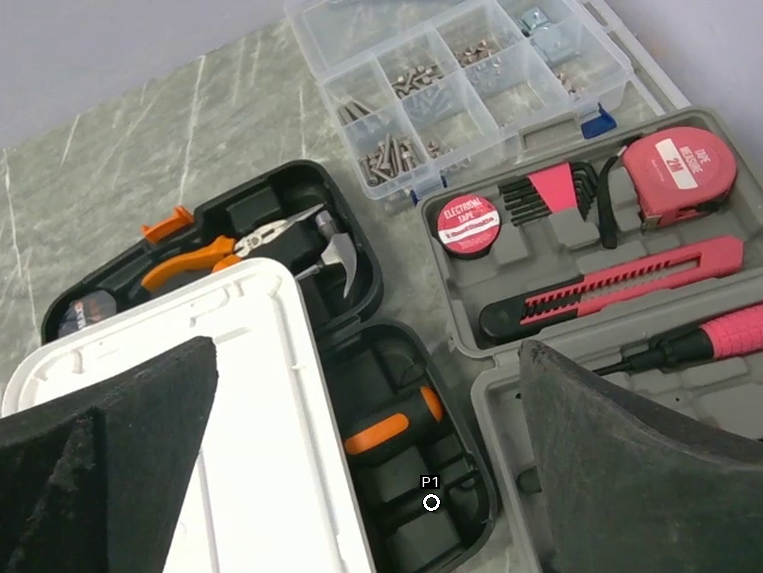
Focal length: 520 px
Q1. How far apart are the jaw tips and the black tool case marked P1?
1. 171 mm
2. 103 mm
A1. 1

